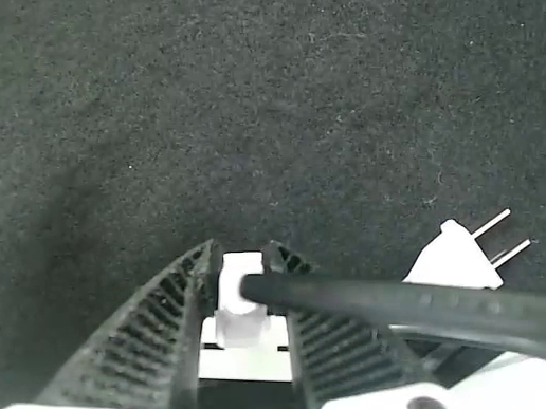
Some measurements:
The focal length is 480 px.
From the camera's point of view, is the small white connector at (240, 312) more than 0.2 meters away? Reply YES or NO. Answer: NO
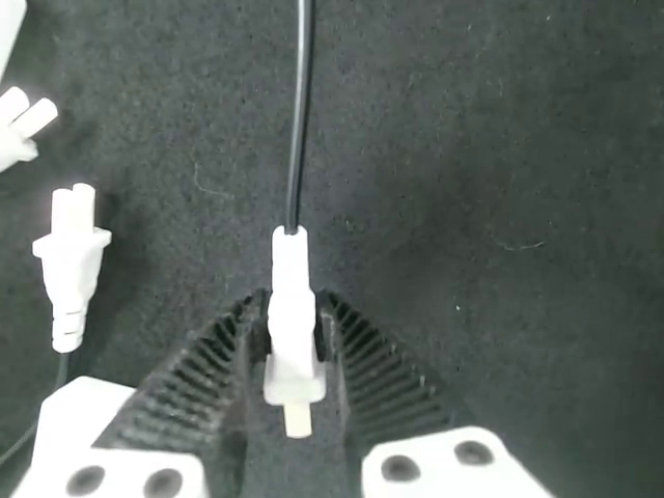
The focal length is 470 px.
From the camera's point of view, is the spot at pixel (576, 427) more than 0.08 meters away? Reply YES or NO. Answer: YES
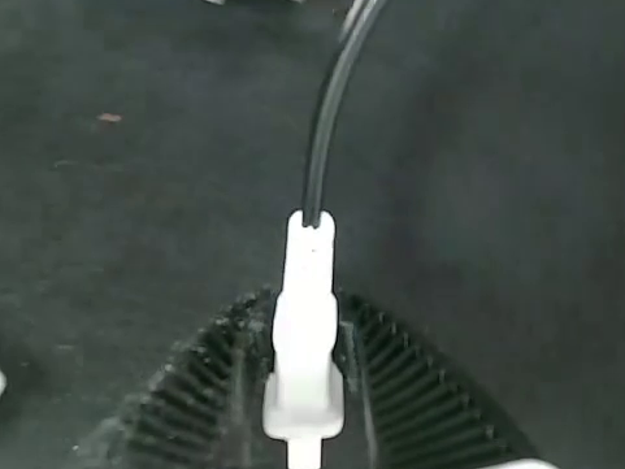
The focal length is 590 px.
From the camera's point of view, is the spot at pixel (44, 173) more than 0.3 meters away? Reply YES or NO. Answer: NO
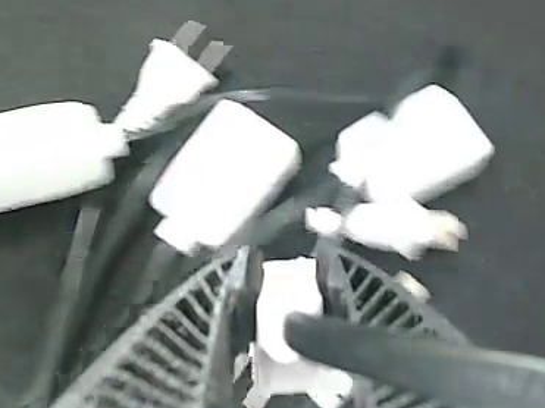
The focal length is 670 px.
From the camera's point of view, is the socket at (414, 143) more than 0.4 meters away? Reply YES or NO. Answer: NO
